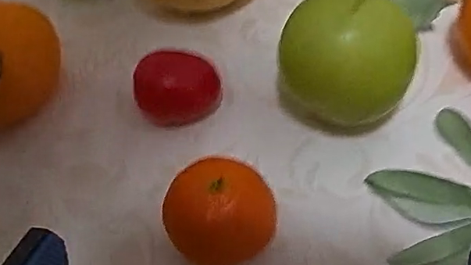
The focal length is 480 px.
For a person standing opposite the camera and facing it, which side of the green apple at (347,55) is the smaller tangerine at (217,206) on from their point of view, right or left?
Right.
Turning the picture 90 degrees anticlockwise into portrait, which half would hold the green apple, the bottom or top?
Top.
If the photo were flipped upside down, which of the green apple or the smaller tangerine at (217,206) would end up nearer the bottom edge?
The green apple.
